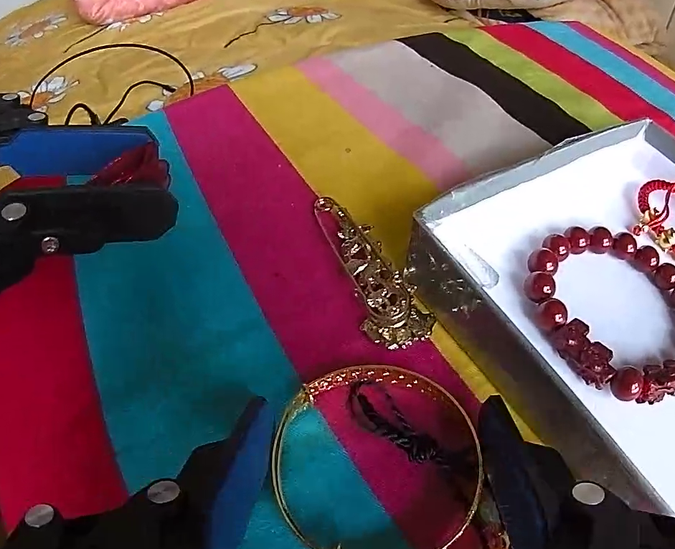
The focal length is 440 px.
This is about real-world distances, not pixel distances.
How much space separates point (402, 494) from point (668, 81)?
1.430ft

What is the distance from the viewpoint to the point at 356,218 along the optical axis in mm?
177

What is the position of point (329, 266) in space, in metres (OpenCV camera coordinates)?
(-0.003, -0.003, 0.162)

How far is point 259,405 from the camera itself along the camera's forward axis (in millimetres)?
112

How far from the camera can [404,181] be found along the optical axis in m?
0.191

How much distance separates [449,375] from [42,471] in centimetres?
14.1

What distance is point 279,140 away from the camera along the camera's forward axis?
0.213 m

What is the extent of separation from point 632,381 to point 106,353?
17.8cm

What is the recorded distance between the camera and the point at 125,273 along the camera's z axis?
16.3cm

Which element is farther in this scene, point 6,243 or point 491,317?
point 491,317

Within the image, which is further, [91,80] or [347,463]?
[91,80]

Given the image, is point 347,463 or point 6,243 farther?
point 347,463

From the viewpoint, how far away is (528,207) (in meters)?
0.163

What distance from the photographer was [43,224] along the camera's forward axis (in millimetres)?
97

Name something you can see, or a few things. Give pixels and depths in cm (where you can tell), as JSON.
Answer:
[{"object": "bed", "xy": [231, 19], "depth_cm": 76.9}, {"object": "gold bangle", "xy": [378, 467]}]

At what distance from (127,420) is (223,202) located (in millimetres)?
99

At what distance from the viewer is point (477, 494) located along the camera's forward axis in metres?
0.108

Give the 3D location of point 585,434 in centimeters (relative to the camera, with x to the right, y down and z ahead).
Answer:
(6.4, 4.2, 9.7)
